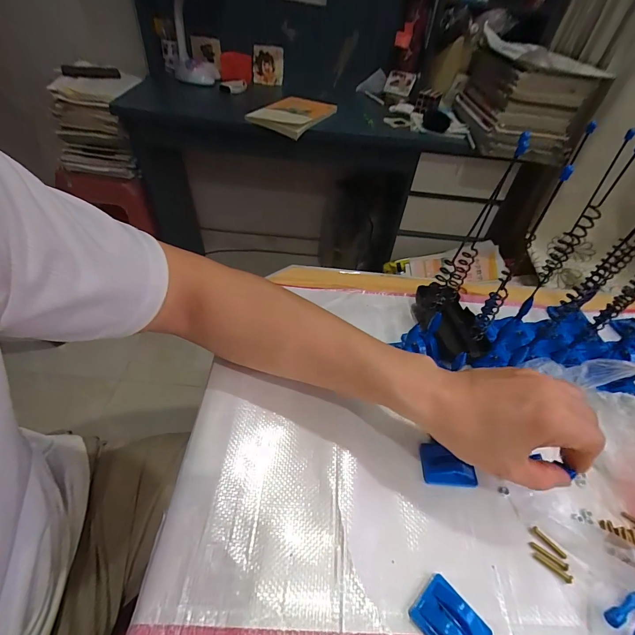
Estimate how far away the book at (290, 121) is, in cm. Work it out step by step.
Edge pixels: (245, 118), (336, 106)
True size ≈ 25.4 cm
Size in the image = √((336 − 245)² + (118 − 106)²) = 92 px
Focal length ≈ 360 px
Depth = focal length × true size ÷ size in the image = 360 × 25.4 ÷ 92 = 99.4 cm
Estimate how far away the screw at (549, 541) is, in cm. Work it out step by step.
Edge pixels: (530, 527), (566, 558)
True size ≈ 3.6 cm
Size in the image = √((566 − 530)² + (558 − 527)²) = 48 px
Depth = focal length × true size ÷ size in the image = 360 × 3.6 ÷ 48 = 27.0 cm
